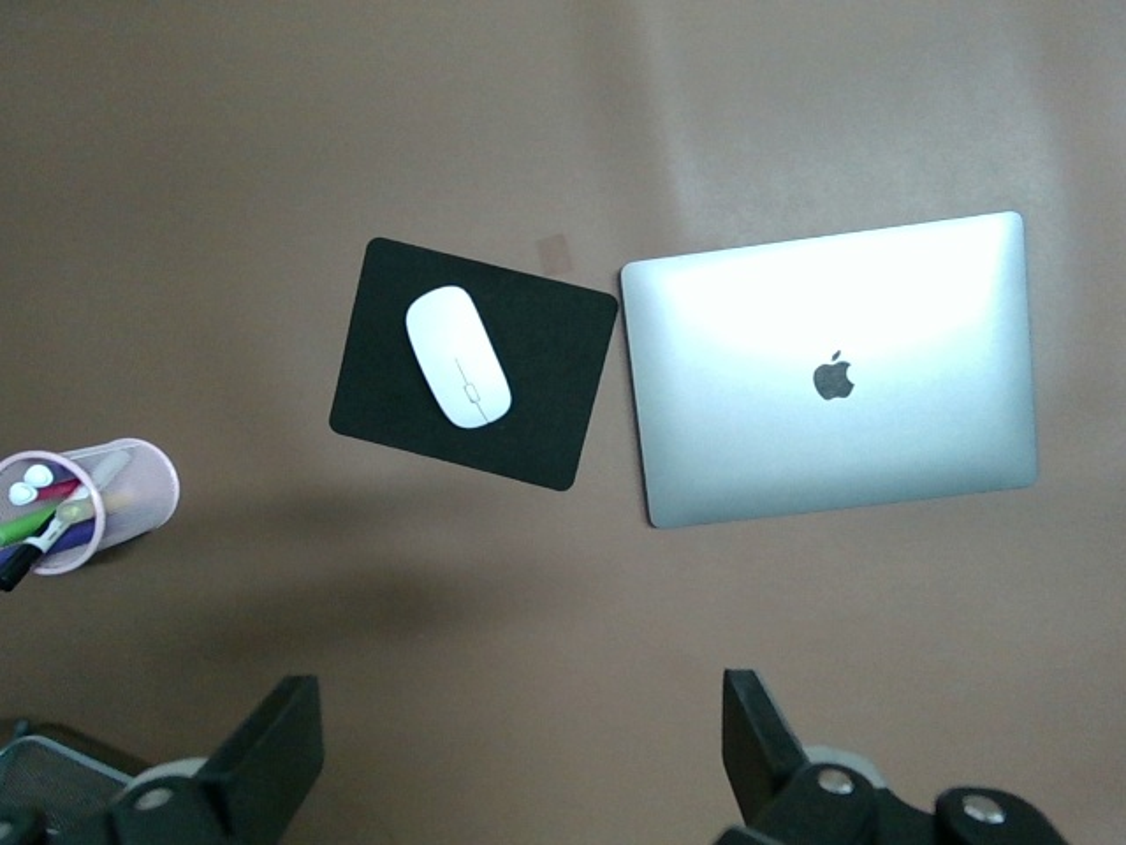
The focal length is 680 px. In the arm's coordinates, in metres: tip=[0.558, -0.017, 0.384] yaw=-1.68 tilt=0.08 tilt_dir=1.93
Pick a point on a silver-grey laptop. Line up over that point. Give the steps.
Silver-grey laptop: at (838, 370)
Where the gripper would land: (590, 447)
Gap right in the picture ≈ 0.192 m
Gap up in the picture ≈ 0.058 m
Picture right, in the arm's axes = (cos(yaw), sin(yaw)) = (cos(-1.68), sin(-1.68)) = (-0.109, -0.994)
Picture up, in the arm's axes = (-sin(yaw), cos(yaw)) = (0.994, -0.109)
Move = gap right × picture right + gap up × picture up = 0.192 × (-0.109, -0.994) + 0.058 × (0.994, -0.109) = (0.037, -0.197) m
Goal = tip + move = (0.558, -0.017) + (0.037, -0.197) = (0.595, -0.214) m
Distance to move = √(0.037² + (-0.197)²) = 0.200 m
Lined up already (within 0.02 m)? 0.200 ≥ 0.02, so no
